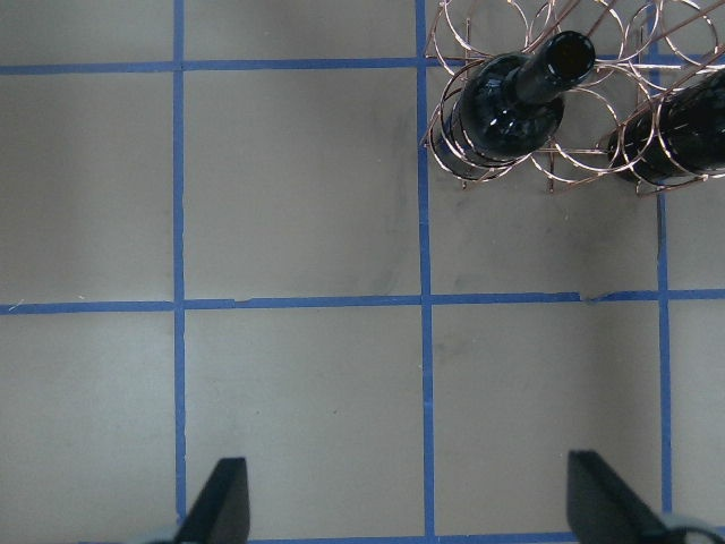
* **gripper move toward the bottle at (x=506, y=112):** Right by 0.080m, up by 0.145m, forward by 0.197m.
